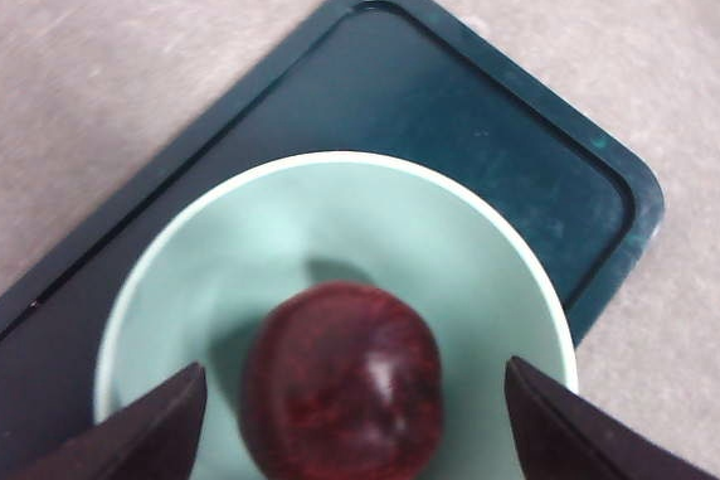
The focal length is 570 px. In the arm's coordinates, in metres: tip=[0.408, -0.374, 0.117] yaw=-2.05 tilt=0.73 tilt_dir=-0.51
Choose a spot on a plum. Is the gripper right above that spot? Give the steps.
Plum: at (343, 392)
Spot straight below the gripper: (359, 392)
Error right in the picture: about -0.004 m
Error up in the picture: about 0.000 m
Picture right, in the arm's axes = (cos(yaw), sin(yaw)) = (cos(-2.05), sin(-2.05)) = (-0.461, -0.887)
Picture up, in the arm's axes = (-sin(yaw), cos(yaw)) = (0.887, -0.461)
Move = error right * picture right + error up * picture up = -0.004 * (-0.461, -0.887) + 0.000 * (0.887, -0.461) = (0.002, 0.004) m
New position = tip + move = (0.408, -0.374) + (0.002, 0.004) = (0.410, -0.370) m
Distance to move = sqrt(0.002^2 + 0.004^2) = 0.004 m
Lined up (within 0.02 m)? 0.004 < 0.02, so yes
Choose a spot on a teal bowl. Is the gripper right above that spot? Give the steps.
Teal bowl: at (217, 252)
Spot straight below the gripper: (359, 392)
Error right in the picture: about -0.044 m
Error up in the picture: about 0.043 m
Picture right, in the arm's axes = (cos(yaw), sin(yaw)) = (cos(-2.05), sin(-2.05)) = (-0.461, -0.887)
Picture up, in the arm's axes = (-sin(yaw), cos(yaw)) = (0.887, -0.461)
Move = error right * picture right + error up * picture up = -0.044 * (-0.461, -0.887) + 0.043 * (0.887, -0.461) = (0.058, 0.019) m
New position = tip + move = (0.408, -0.374) + (0.058, 0.019) = (0.466, -0.355) m
Distance to move = sqrt(0.058^2 + 0.019^2) = 0.061 m
Lined up (within 0.02 m)? 0.061 >= 0.02, so no
